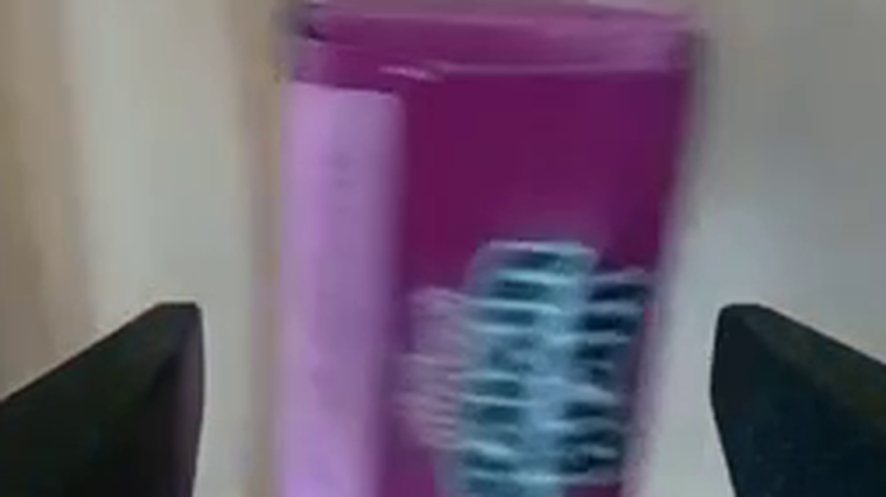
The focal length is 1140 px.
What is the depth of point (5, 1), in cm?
24.0
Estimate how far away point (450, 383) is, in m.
0.114
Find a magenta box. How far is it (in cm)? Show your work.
Location: (492, 330)
Edges: (287, 242), (663, 273)
Apparent size = √((663 - 287)² + (273 - 242)²) = 377 px
True size ≈ 3.7 cm
Depth = focal length · true size / apparent size = 1140 · 3.7 / 377 = 11.2 cm
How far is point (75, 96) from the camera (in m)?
0.245
